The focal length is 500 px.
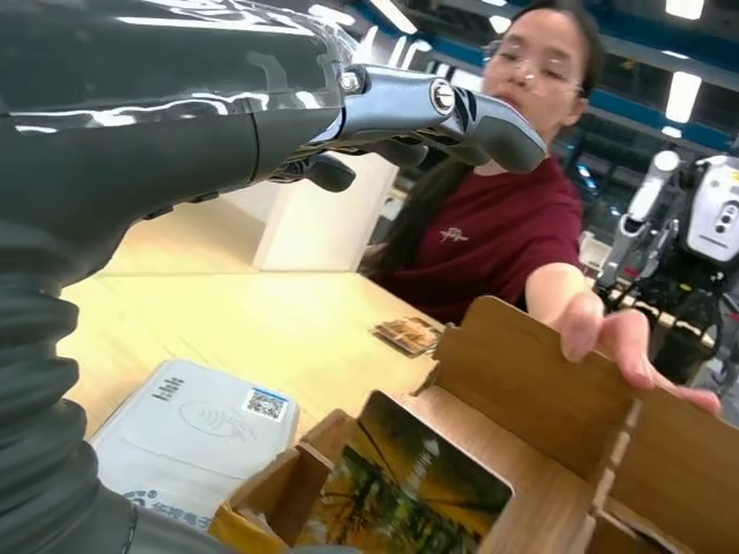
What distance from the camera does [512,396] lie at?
0.238 m

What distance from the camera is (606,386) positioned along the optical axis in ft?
0.700

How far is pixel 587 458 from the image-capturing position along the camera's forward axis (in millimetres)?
221

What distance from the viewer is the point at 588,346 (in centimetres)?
21.6

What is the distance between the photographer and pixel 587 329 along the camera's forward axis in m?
0.217

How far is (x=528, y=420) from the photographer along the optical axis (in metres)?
0.235

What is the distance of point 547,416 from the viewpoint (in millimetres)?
229

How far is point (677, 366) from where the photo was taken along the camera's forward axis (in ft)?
5.532
